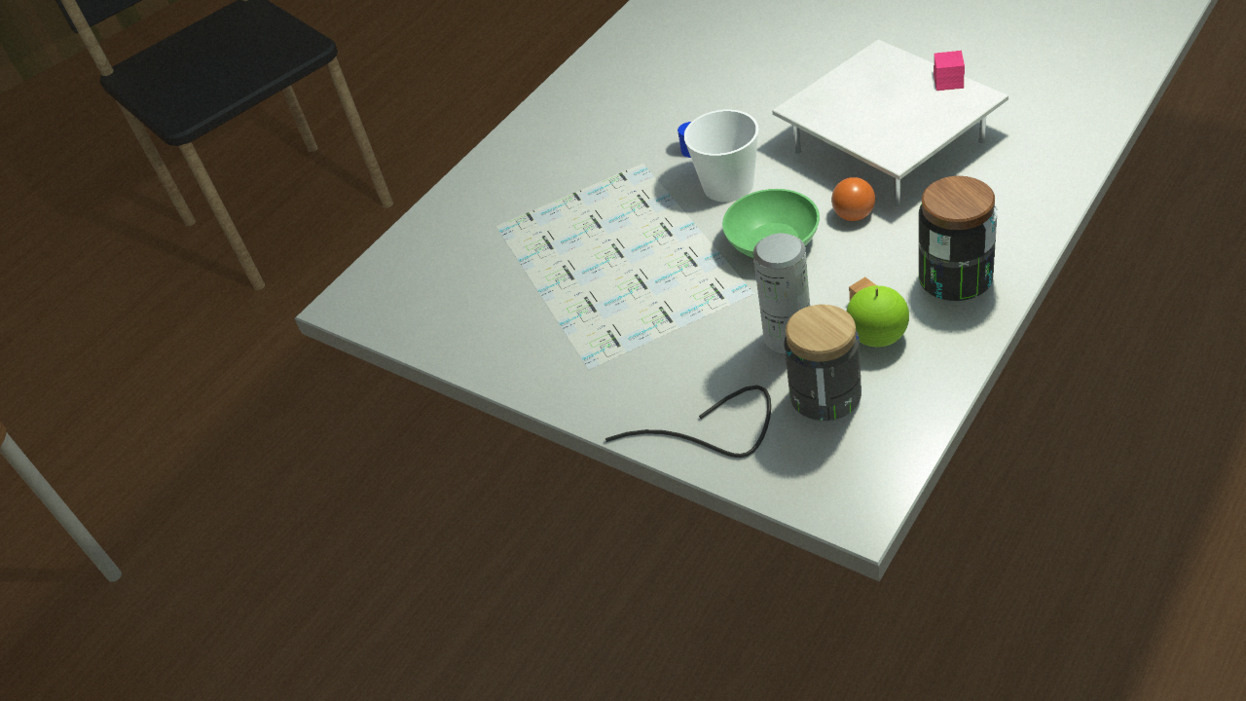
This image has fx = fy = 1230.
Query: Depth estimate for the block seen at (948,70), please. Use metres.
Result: 1.47 metres
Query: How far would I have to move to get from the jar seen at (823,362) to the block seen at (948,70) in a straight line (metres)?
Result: 0.49 metres
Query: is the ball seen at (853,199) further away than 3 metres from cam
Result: no
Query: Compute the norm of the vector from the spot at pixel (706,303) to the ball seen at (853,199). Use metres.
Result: 0.21 metres
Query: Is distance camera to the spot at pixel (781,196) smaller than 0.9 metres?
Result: no
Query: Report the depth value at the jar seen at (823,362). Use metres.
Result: 1.19 metres
